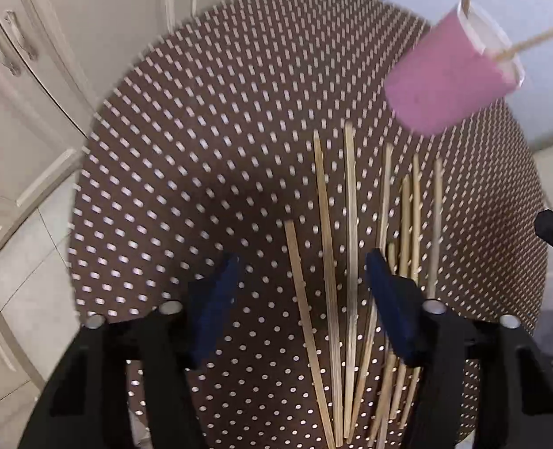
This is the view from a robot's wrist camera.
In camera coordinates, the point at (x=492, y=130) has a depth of 25.3 centimetres.
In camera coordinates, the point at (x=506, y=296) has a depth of 22.8 centimetres.
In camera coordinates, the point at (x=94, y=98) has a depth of 54.4 centimetres.
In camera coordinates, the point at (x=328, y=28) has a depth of 21.2 centimetres.
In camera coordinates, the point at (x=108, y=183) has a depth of 15.9 centimetres.
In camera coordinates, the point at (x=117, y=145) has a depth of 16.2 centimetres.
